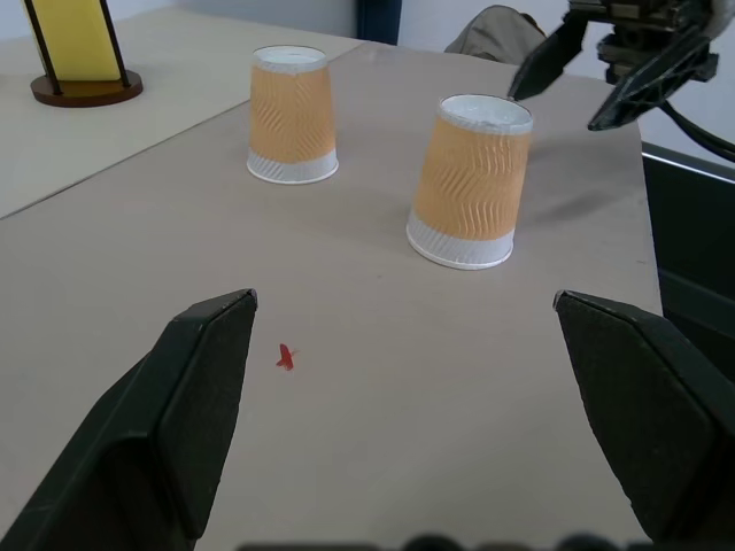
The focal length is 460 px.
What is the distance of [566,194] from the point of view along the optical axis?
352 millimetres

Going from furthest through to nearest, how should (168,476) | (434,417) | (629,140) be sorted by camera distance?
(629,140) → (434,417) → (168,476)

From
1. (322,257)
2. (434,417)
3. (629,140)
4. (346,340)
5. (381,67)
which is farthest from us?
(381,67)

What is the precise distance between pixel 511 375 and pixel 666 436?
148mm

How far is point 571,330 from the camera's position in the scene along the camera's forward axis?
0.098m

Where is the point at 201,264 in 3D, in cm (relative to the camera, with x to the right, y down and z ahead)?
(-9.6, -0.8, 26.2)

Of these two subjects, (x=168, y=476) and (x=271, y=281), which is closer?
(x=168, y=476)

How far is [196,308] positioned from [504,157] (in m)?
0.210

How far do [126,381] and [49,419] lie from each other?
0.154 metres

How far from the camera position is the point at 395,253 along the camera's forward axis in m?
0.284

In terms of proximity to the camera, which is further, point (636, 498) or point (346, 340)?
point (346, 340)

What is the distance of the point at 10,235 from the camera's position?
0.896ft

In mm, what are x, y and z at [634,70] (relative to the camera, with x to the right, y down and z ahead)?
(155, -120, 258)

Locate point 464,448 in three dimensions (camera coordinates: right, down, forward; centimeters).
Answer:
(3.9, 6.8, 18.0)

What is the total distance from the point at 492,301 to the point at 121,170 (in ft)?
0.956

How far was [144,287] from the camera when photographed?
0.244m

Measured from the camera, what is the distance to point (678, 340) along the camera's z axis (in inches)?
2.85

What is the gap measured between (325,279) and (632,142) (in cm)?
35.7

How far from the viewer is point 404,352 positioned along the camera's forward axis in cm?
22.0

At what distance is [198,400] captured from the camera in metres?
0.069

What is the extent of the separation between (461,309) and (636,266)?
127 millimetres

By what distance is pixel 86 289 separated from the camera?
0.239m

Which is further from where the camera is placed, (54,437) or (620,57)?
(620,57)
